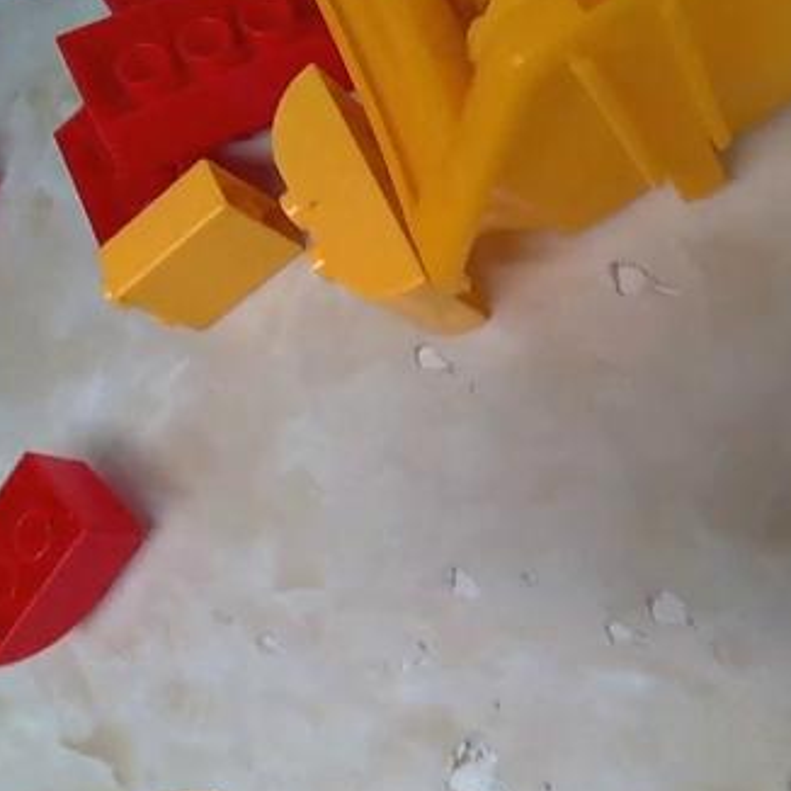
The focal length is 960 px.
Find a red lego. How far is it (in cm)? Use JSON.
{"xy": [52, 542], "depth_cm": 24.1}
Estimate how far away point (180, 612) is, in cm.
25.0
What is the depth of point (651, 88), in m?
0.157
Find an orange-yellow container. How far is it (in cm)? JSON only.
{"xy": [656, 20], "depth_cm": 14.2}
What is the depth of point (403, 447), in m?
0.230
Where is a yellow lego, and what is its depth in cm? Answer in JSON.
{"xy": [214, 238], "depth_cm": 22.8}
